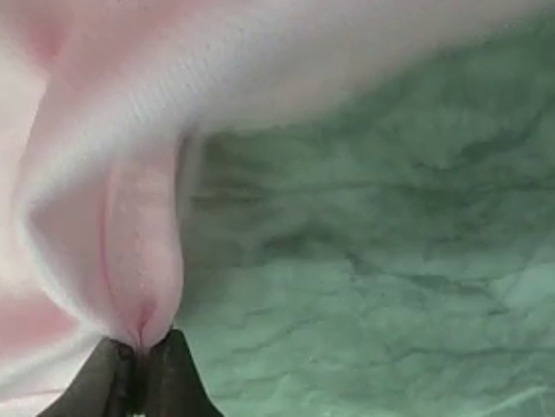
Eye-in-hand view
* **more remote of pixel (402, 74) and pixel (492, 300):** Pixel (492, 300)
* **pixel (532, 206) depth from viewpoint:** 5.7 inches
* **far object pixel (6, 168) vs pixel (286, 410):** Pixel (286, 410)
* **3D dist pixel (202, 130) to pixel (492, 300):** 2.6 inches
